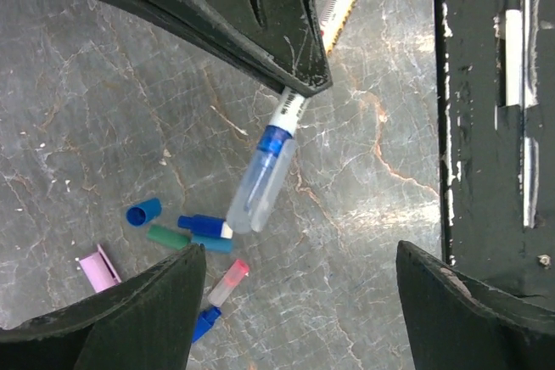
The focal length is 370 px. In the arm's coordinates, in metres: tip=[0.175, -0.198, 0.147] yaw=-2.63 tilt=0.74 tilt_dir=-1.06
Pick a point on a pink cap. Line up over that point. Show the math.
Pink cap: pixel (237, 271)
Going straight down, the gripper lands at: (300, 203)
Gap right in the image ~ -0.050 m
Gap up in the image ~ -0.052 m
Image right, in the arm's axes = (cos(yaw), sin(yaw)) = (cos(-2.63), sin(-2.63)) = (-0.872, -0.490)
Image up, in the arm's axes = (-sin(yaw), cos(yaw)) = (0.490, -0.872)
Move = gap right * image right + gap up * image up = -0.050 * (-0.872, -0.490) + (-0.052) * (0.490, -0.872) = (0.018, 0.070) m
Goal = tip + move = (0.175, -0.198) + (0.018, 0.070) = (0.193, -0.128) m
Length of the move = sqrt(0.018**2 + 0.070**2) = 0.072 m
Lined up already (within 0.02 m)? 0.072 >= 0.02, so no
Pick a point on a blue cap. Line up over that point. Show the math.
Blue cap: pixel (144, 211)
Going straight down, the gripper lands at: (300, 203)
Gap right in the image ~ -0.107 m
Gap up in the image ~ -0.001 m
Image right, in the arm's axes = (cos(yaw), sin(yaw)) = (cos(-2.63), sin(-2.63)) = (-0.872, -0.490)
Image up, in the arm's axes = (-sin(yaw), cos(yaw)) = (0.490, -0.872)
Move = gap right * image right + gap up * image up = -0.107 * (-0.872, -0.490) + (-0.001) * (0.490, -0.872) = (0.093, 0.053) m
Goal = tip + move = (0.175, -0.198) + (0.093, 0.053) = (0.268, -0.145) m
Length of the move = sqrt(0.093**2 + 0.053**2) = 0.107 m
Lined up already (within 0.02 m)? 0.107 >= 0.02, so no
